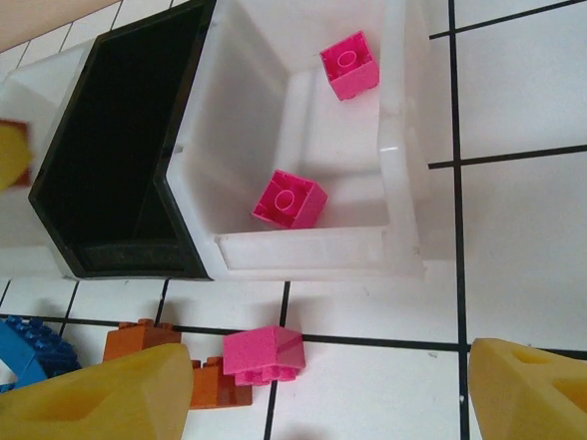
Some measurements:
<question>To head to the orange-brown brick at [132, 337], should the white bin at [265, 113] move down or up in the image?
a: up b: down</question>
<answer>b</answer>
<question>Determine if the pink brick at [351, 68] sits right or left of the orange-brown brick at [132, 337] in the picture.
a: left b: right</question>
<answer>b</answer>
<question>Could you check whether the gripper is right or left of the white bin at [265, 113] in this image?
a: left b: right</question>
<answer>b</answer>
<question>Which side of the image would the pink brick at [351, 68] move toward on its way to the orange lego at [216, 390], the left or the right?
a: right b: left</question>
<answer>b</answer>
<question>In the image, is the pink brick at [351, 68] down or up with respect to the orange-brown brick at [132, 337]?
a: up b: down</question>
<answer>a</answer>
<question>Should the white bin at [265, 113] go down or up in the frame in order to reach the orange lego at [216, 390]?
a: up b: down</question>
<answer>b</answer>
